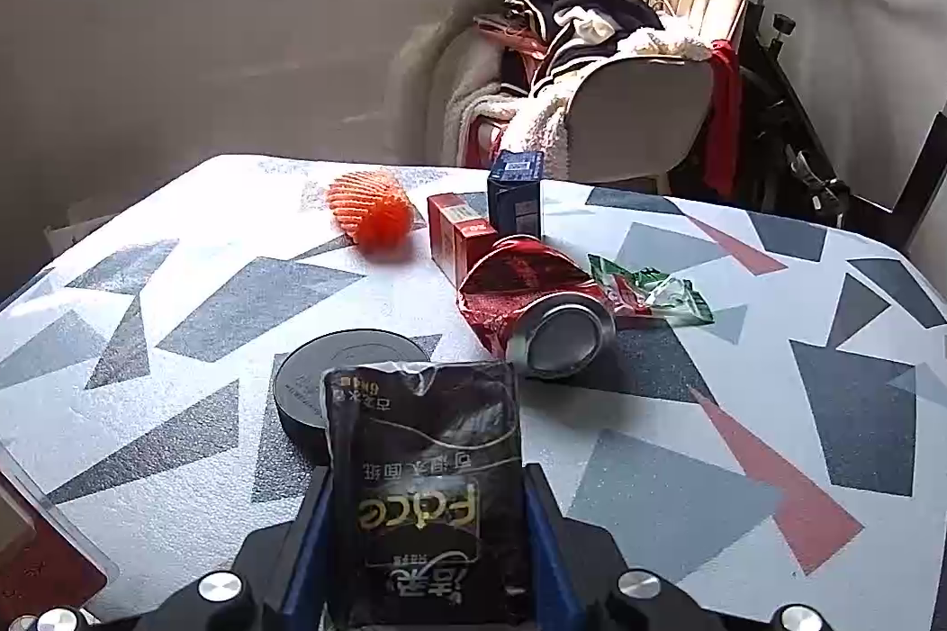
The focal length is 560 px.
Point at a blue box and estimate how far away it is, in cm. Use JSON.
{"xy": [515, 198], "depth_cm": 39.0}
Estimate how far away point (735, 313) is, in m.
0.374
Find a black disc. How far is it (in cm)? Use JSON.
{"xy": [345, 348], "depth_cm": 33.4}
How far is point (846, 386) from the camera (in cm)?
29.7
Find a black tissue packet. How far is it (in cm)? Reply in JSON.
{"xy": [429, 576], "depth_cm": 10.1}
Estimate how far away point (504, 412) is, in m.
0.121
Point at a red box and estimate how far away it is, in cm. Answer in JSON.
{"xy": [460, 234], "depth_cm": 38.2}
